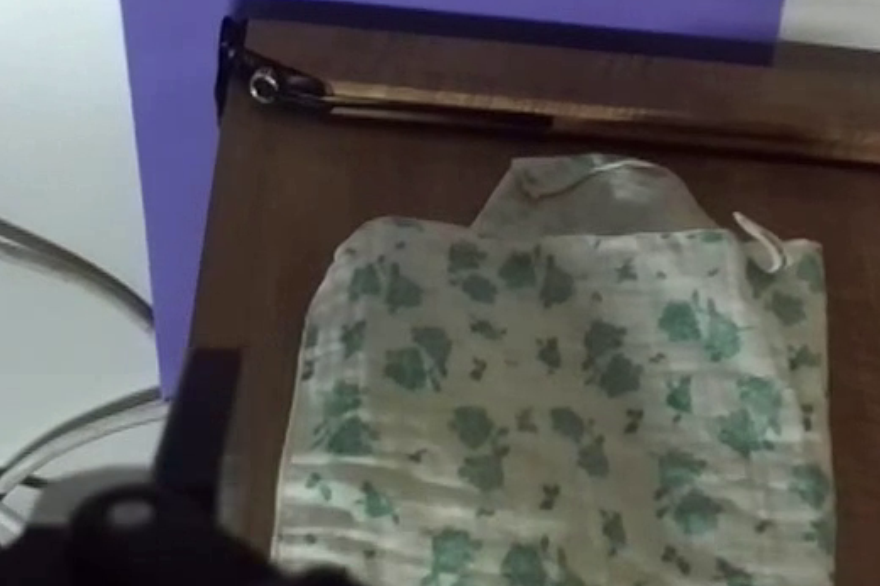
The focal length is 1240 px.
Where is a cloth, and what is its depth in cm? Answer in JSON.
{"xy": [559, 475], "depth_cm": 36.3}
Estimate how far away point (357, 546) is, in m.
0.340
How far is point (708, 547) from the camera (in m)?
0.362
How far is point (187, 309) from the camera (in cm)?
56.7
